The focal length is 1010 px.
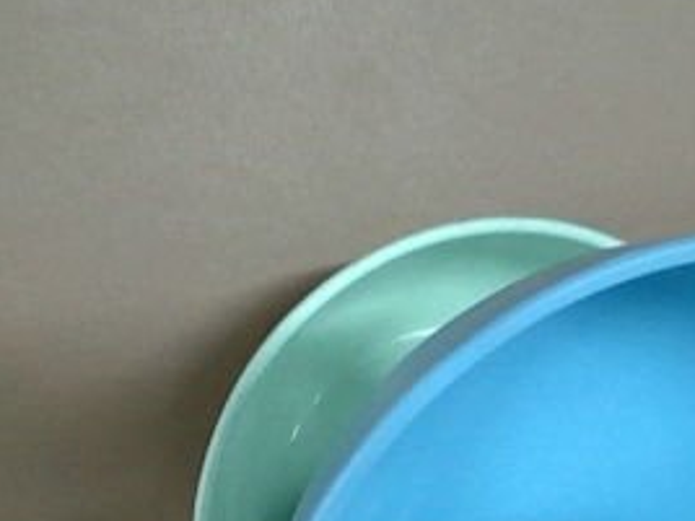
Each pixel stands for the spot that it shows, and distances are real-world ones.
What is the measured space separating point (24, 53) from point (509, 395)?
5.58 inches

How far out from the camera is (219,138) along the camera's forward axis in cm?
25.1

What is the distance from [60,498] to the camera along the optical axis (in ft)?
0.809

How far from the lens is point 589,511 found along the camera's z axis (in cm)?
18.3

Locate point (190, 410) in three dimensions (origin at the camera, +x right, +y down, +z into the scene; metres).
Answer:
(-0.040, 0.038, 0.254)

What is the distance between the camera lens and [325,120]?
0.258 m

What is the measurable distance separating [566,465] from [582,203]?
0.113 meters

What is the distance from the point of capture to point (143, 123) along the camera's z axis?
0.246m

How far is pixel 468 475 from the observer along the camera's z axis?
18.0 cm

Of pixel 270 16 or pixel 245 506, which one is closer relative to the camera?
pixel 245 506

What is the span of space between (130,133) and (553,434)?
12.8cm

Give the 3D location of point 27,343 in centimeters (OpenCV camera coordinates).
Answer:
(-7.8, 2.0, 24.2)

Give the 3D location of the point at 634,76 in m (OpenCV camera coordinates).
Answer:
(0.079, -0.051, 0.280)

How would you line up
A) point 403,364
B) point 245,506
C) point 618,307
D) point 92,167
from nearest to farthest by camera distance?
point 403,364
point 618,307
point 245,506
point 92,167

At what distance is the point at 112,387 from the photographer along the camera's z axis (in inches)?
9.77

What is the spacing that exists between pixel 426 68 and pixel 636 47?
62 mm

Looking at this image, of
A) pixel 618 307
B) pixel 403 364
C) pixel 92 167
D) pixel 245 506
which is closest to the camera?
pixel 403 364

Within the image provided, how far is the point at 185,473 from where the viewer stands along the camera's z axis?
25.4cm

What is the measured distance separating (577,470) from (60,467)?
13.0 cm

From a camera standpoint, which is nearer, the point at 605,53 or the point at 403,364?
the point at 403,364

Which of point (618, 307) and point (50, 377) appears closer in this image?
point (618, 307)

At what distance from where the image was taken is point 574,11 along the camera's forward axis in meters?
0.274

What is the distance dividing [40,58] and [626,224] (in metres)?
0.162
